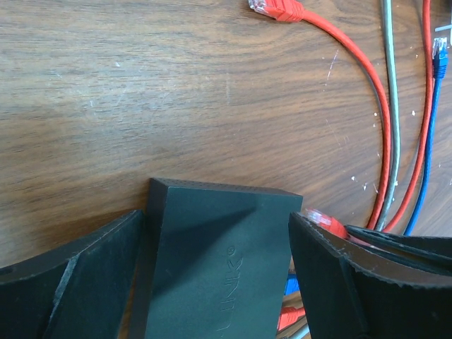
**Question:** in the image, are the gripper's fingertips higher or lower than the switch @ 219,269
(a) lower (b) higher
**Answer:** (b)

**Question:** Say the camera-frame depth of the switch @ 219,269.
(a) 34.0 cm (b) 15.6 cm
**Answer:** (b)

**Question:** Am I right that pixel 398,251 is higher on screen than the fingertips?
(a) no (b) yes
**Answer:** (a)

